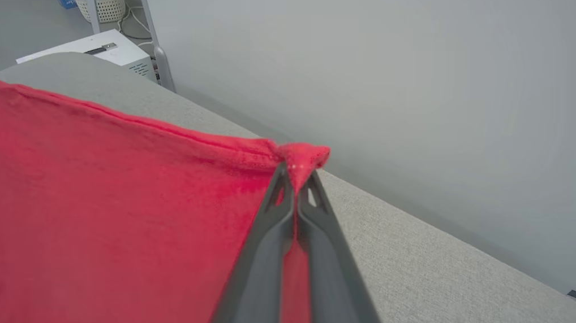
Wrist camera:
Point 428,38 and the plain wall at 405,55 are 3.7 cm apart.
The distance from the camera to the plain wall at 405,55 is 39.5 cm.
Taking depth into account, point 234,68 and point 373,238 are 49.2 cm apart.
